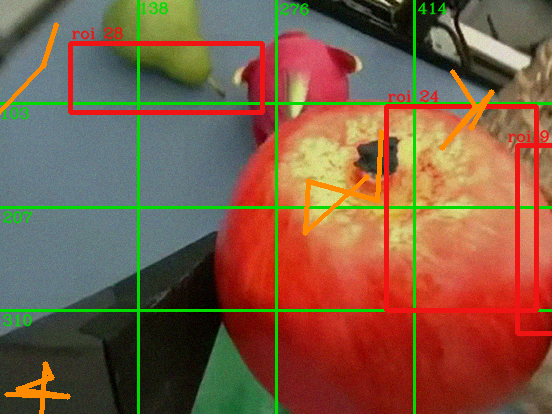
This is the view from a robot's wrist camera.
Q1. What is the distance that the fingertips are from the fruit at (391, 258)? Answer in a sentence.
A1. Distance is 4.1cm.

